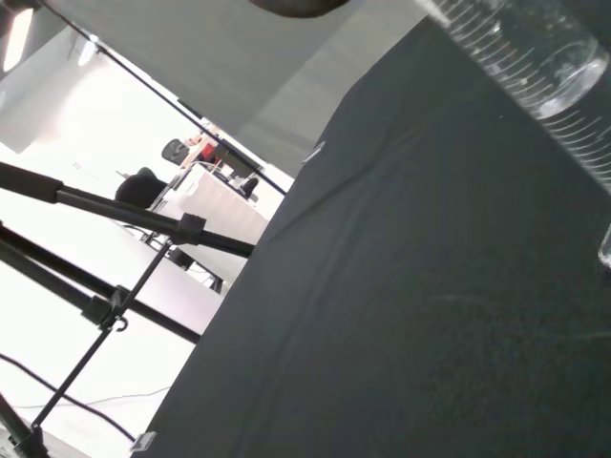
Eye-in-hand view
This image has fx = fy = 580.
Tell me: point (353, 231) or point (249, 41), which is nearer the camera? point (353, 231)
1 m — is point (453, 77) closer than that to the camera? yes
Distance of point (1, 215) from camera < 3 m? yes
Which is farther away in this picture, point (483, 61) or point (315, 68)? point (315, 68)
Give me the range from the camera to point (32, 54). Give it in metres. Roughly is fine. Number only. 6.3
